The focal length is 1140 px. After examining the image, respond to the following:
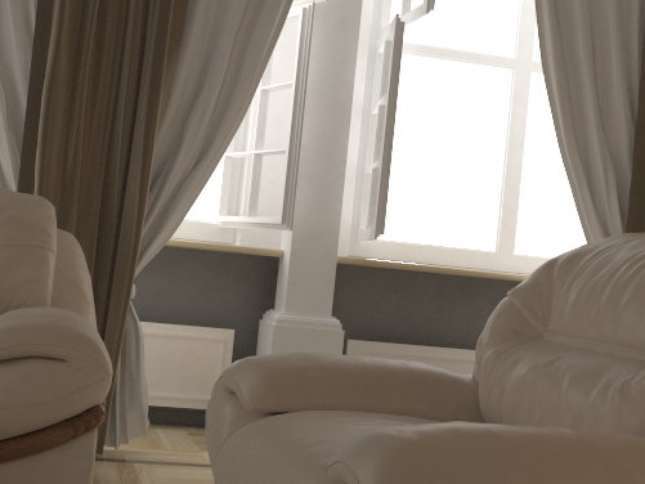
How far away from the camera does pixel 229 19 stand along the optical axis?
425 cm

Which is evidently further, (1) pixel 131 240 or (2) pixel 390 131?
(2) pixel 390 131

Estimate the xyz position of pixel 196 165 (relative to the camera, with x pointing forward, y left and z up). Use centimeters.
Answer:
(430, 48, 29)

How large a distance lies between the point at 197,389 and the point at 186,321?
306mm

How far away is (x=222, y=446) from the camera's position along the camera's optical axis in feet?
7.72

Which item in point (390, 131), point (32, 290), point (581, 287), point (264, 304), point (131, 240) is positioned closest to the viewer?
point (581, 287)

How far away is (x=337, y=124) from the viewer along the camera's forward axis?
4747 millimetres

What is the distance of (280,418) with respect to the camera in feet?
7.23

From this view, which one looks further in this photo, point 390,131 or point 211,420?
point 390,131

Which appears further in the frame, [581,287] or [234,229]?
[234,229]

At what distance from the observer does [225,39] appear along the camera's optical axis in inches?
167

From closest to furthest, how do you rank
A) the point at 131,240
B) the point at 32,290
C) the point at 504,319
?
the point at 504,319 → the point at 32,290 → the point at 131,240

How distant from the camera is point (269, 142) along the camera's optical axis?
505 cm

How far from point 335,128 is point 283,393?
2.55m

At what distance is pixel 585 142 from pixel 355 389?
2600mm

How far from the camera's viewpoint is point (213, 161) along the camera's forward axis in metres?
4.27

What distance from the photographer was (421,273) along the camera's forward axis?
5.23 meters

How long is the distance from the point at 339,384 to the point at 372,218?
8.49 ft

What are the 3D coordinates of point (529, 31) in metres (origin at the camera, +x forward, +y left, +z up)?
(5.47, -0.99, 1.00)

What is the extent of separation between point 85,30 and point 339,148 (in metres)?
1.20

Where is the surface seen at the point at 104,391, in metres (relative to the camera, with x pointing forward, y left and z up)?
(2.82, 0.54, -0.37)

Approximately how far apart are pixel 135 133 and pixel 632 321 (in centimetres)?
248

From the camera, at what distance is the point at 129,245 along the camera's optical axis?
4.08 m
